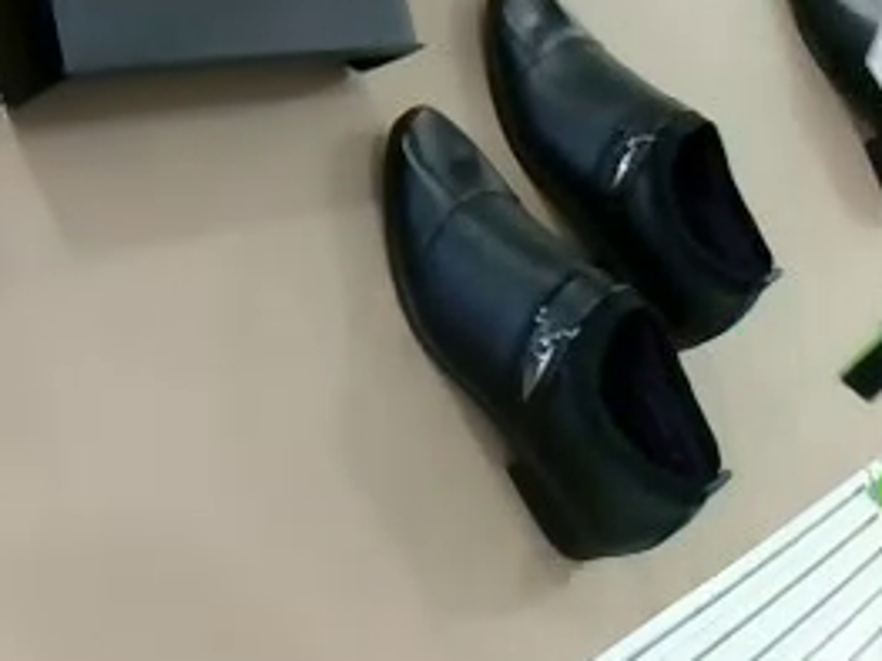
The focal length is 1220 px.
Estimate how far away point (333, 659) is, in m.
0.569
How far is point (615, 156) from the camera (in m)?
0.706
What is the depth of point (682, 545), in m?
0.725
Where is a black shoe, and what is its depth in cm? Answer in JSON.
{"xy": [558, 353], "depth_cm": 60.0}
